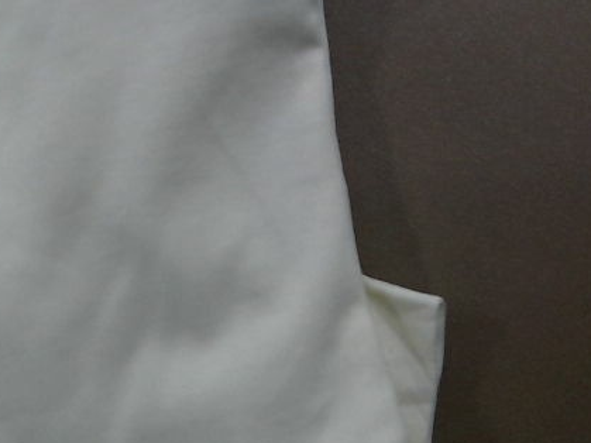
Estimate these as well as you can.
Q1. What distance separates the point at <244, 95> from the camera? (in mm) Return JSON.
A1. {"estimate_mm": 173}

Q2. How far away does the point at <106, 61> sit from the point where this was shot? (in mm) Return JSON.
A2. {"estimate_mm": 178}

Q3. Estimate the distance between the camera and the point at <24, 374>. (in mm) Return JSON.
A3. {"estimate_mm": 180}

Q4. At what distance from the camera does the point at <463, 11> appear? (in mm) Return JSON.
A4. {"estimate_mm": 167}

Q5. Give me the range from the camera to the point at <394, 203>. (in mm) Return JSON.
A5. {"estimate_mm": 169}

